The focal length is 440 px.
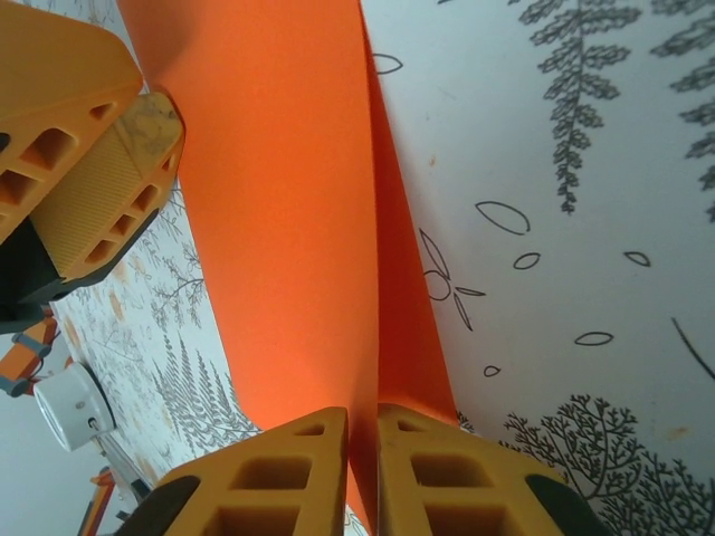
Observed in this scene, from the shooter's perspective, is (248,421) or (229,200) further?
(248,421)

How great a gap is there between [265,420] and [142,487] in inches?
16.13

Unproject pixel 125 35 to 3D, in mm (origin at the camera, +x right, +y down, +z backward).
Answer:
(-79, -79, -148)

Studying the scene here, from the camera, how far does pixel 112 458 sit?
22.11 inches

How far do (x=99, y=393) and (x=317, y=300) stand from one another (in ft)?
1.46

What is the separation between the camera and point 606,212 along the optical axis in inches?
2.38

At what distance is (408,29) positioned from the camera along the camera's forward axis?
0.07m

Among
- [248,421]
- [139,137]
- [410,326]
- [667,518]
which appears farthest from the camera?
[248,421]

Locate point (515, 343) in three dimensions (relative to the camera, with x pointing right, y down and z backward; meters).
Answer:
(0.028, 0.014, -0.078)

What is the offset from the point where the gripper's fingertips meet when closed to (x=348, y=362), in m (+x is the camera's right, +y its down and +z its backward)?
(-0.003, -0.010, -0.018)

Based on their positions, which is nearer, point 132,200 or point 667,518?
point 667,518

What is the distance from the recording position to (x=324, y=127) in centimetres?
9.3

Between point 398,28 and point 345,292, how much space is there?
5.6 cm

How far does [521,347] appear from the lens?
77mm

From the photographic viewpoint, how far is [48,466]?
60.9 centimetres

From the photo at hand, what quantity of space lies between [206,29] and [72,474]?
73.5 cm

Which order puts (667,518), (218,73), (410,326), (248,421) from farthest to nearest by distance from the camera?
1. (248,421)
2. (218,73)
3. (410,326)
4. (667,518)

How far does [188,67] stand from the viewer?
12.3cm

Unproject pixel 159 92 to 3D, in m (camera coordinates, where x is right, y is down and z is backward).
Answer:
(-0.063, -0.056, -0.139)

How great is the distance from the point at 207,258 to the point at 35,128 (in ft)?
0.24

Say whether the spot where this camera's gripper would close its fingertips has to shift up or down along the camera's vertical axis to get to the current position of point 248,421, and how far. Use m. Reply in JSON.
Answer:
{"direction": "down", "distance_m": 0.031}

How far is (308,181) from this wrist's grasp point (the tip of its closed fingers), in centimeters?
5.6

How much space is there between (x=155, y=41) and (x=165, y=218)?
6.7 centimetres

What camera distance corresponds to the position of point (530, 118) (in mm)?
64

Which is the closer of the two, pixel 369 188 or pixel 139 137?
pixel 369 188

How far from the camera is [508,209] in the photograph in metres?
0.07

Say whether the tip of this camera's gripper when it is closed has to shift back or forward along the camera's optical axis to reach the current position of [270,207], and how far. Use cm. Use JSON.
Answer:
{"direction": "forward", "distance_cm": 2.3}
